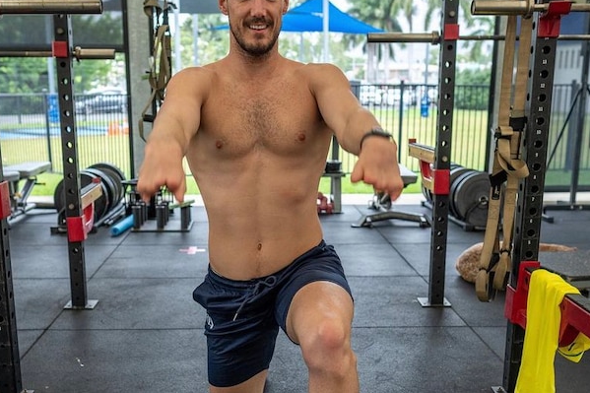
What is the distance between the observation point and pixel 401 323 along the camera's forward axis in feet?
10.6

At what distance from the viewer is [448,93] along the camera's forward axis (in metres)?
3.30

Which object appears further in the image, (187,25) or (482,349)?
(187,25)

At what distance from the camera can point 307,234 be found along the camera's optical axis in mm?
1906

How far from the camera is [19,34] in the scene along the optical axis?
6.02 metres

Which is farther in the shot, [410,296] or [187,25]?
[187,25]

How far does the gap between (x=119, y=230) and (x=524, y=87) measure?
13.1 feet

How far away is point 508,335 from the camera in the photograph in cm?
240

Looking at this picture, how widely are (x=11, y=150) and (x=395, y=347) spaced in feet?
20.5

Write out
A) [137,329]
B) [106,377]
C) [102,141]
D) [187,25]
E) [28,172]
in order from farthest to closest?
1. [187,25]
2. [102,141]
3. [28,172]
4. [137,329]
5. [106,377]

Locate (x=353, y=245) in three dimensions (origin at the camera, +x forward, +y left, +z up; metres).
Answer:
(4.97, -0.48, -0.41)

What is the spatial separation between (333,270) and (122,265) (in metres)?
2.85

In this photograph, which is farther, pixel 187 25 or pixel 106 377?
pixel 187 25

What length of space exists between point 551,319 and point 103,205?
445 cm

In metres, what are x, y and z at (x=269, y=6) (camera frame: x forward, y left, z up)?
(1.70, 0.07, 0.54)

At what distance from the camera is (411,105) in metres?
7.91

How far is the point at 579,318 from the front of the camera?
1.86 metres

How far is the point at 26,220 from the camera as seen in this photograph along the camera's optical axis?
583 centimetres

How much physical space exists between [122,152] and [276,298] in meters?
6.12

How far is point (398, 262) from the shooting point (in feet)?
14.6

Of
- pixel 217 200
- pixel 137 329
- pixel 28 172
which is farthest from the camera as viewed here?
pixel 28 172

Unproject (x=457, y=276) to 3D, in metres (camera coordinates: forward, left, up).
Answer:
(4.13, -1.11, -0.55)

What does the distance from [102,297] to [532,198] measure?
253cm
